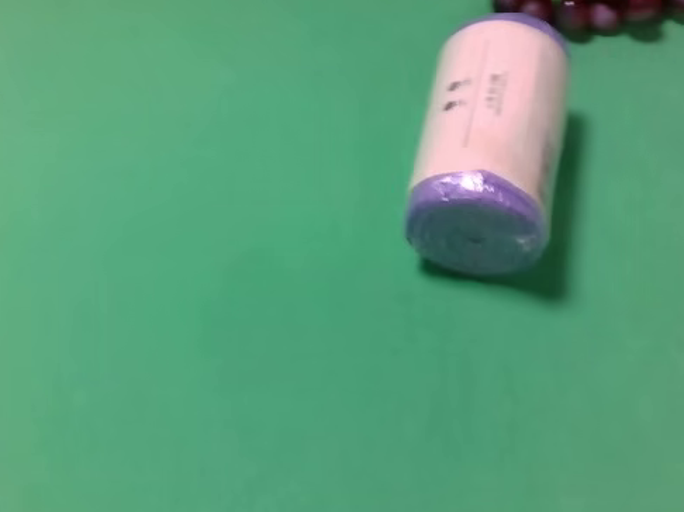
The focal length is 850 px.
i need the depth for point (33, 117)
A: 86.3 cm B: 44.7 cm
Answer:
B
i need the depth for point (292, 183)
A: 75.4 cm B: 42.9 cm
Answer:
B
i need the depth for point (453, 470)
A: 93.3 cm B: 35.2 cm C: 57.3 cm
Answer:
B
i need the depth for point (324, 132)
A: 44.7 cm B: 79.8 cm
Answer:
A
i need the depth for point (320, 21)
A: 153.6 cm B: 49.0 cm C: 272.1 cm D: 86.7 cm
Answer:
B
i need the depth for point (151, 99)
A: 13.0 cm B: 45.6 cm C: 24.4 cm
Answer:
B
Give me the depth of point (125, 377).
A: 11.1 cm B: 20.2 cm C: 37.0 cm D: 67.6 cm
Answer:
C
how far between point (292, 183) and point (320, 21)
A: 11.5 cm B: 7.1 cm
Answer:
A
